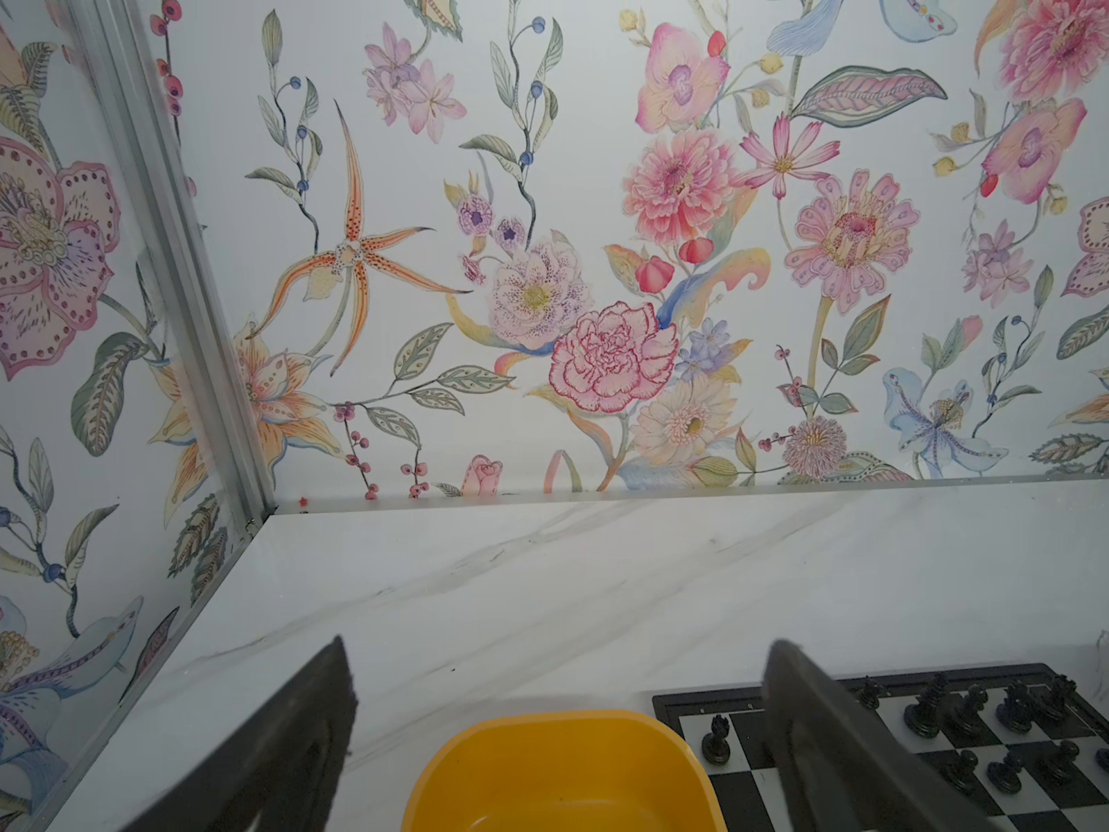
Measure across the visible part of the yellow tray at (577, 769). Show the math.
Real size ≈ 15.3 cm
Opposite edges: (423, 771), (703, 771)
Size in pixels = 703 - 423 = 280 px
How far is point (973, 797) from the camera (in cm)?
28.7
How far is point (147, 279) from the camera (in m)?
0.443
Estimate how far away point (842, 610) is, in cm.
43.5
